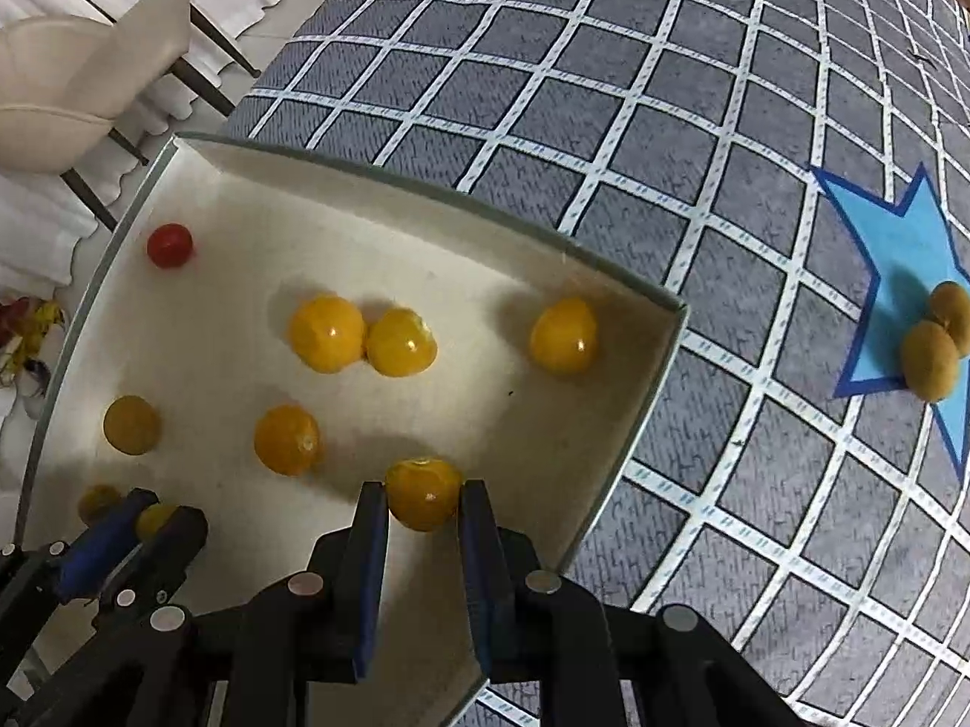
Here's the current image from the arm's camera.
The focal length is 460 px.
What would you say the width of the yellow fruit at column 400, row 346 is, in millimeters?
20 mm.
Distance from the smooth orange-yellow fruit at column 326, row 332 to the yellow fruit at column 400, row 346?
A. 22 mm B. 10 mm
A
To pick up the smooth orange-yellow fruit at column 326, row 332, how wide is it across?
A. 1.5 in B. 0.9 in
B
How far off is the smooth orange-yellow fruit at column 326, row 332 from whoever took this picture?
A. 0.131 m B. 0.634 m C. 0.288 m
A
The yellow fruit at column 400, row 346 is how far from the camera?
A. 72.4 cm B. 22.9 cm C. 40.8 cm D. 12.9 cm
D
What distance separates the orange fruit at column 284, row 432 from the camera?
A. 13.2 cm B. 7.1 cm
A
